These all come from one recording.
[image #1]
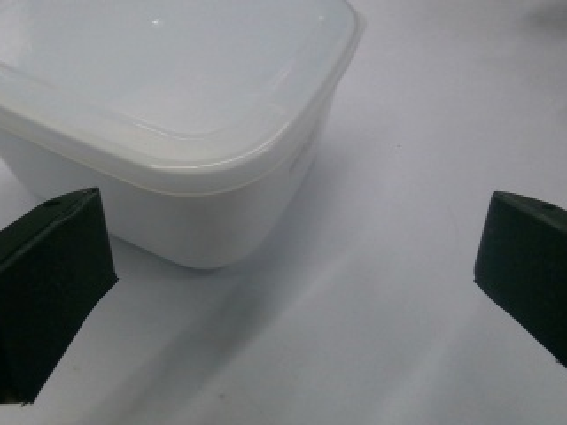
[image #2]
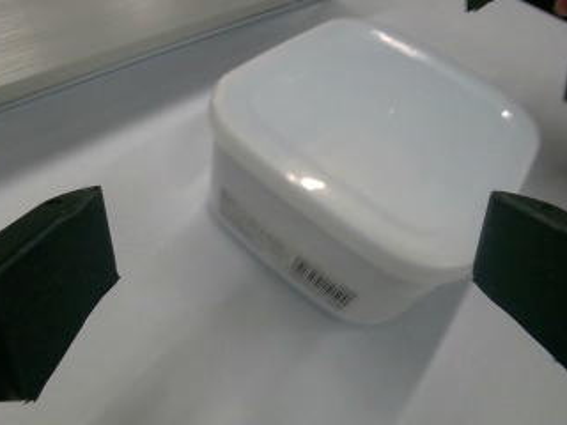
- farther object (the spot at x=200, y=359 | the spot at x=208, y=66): The spot at x=208, y=66
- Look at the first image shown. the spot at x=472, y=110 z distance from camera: 22.4 centimetres
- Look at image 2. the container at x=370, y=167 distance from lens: 13.8 centimetres
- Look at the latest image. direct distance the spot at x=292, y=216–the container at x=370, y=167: 3.3 centimetres
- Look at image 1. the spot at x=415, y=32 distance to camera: 27.0 centimetres
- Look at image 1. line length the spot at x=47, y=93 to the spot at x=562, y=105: 26.9 centimetres
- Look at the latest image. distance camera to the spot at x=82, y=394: 13.0 centimetres
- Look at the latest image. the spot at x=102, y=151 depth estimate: 19.3 centimetres
